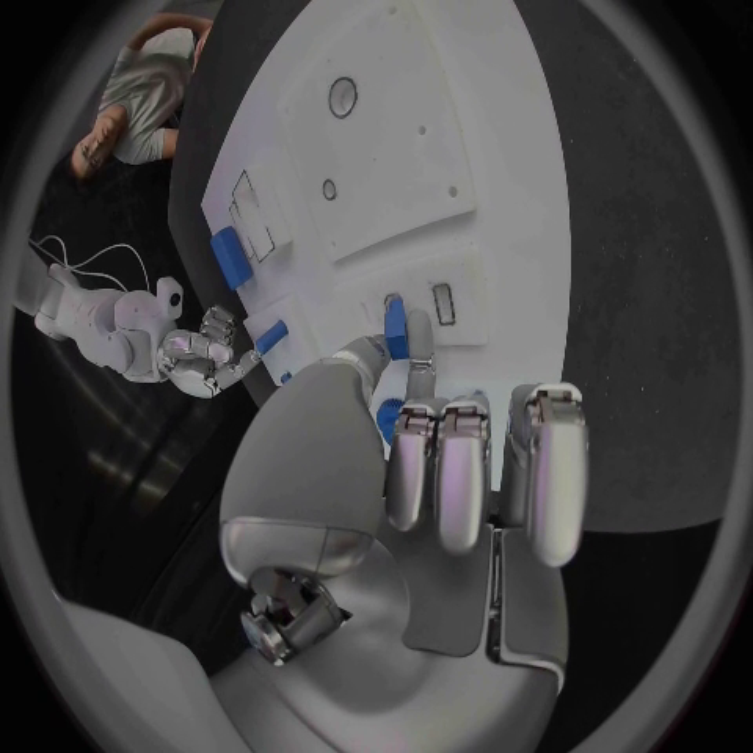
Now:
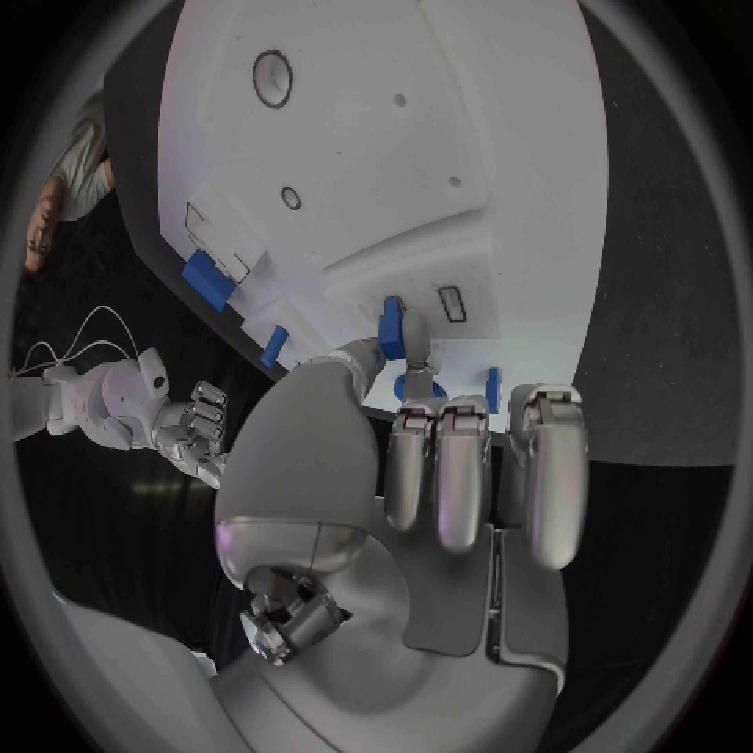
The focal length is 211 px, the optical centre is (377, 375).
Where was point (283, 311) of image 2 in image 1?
[289, 307]
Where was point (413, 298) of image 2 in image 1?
[411, 297]
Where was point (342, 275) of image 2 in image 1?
[352, 274]
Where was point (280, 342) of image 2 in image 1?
[274, 338]
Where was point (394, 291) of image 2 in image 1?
[395, 288]
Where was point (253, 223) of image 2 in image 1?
[288, 212]
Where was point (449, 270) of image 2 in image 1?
[443, 272]
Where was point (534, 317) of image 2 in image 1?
[515, 328]
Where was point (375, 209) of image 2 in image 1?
[392, 207]
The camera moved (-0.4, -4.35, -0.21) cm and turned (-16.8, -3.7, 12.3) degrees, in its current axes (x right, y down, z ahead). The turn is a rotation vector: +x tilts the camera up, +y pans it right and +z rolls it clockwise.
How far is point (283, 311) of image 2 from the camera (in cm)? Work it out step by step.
Same point in image 1: (289, 307)
Lens distortion: too large to triangulate
Estimated depth ≈ 17.8 cm
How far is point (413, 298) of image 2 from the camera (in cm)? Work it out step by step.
Same point in image 1: (411, 297)
Lens distortion: too large to triangulate
Estimated depth ≈ 10.8 cm
